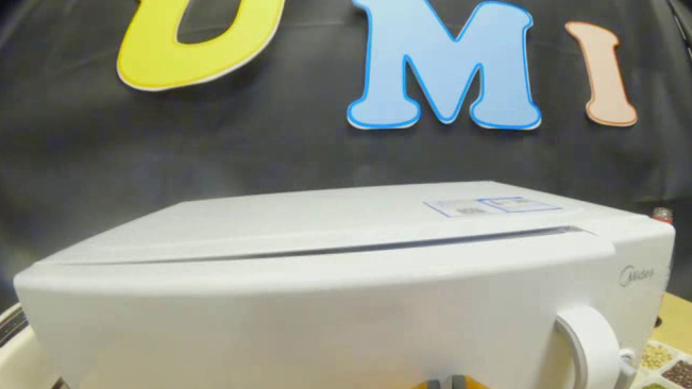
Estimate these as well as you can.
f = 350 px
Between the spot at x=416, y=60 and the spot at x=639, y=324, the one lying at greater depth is the spot at x=416, y=60.
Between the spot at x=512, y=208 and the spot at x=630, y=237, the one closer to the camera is the spot at x=630, y=237.
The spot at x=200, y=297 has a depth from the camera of thirteen centimetres.
